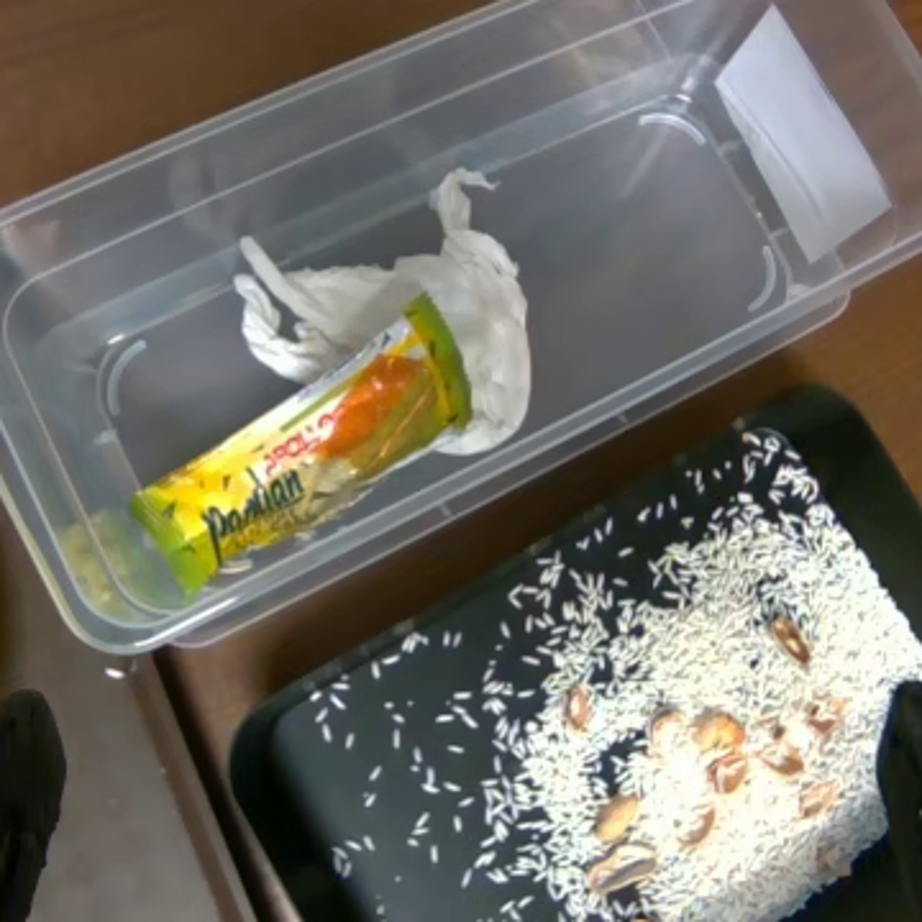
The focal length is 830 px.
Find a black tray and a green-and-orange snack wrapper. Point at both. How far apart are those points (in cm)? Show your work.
Black tray: pixel (293, 797), depth ≈ 31.4 cm
Green-and-orange snack wrapper: pixel (367, 418), depth ≈ 30.1 cm
Difference across the image ≈ 14.6 cm
Depth difference = 31.4 - 30.1 = 1.3 cm
Total distance = sqrt(difference across the image^2 + depth difference^2) = sqrt(14.6^2 + 1.3^2) = 14.7 cm
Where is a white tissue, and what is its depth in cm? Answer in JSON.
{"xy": [344, 298], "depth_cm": 31.7}
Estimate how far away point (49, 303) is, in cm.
28.2
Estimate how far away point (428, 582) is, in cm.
33.6
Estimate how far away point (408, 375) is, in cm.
29.8
